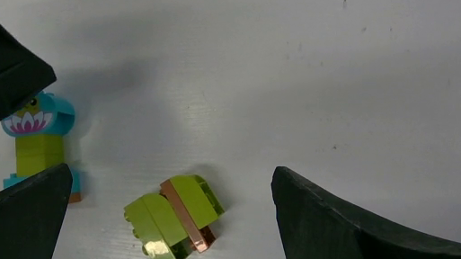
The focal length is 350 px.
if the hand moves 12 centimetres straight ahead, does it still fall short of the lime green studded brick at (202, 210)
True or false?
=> False.
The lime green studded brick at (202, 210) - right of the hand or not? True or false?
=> True.
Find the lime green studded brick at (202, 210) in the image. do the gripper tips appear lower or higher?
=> Higher.
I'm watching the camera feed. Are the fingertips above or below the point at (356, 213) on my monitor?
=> Above.
